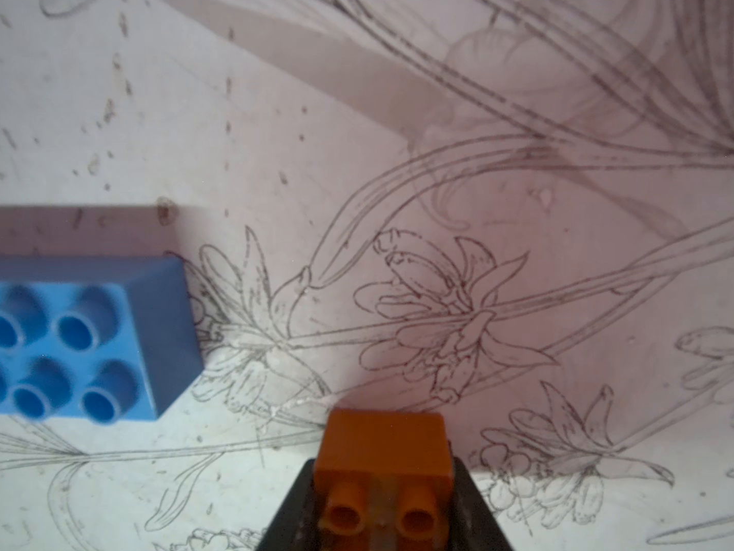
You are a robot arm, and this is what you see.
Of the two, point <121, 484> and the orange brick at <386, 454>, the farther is point <121, 484>.
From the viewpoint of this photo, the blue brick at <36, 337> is 7.6cm away.
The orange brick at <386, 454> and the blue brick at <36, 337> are 8.0cm apart.
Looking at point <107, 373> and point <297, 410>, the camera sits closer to point <107, 373>.
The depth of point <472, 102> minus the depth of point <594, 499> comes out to -2.6cm.
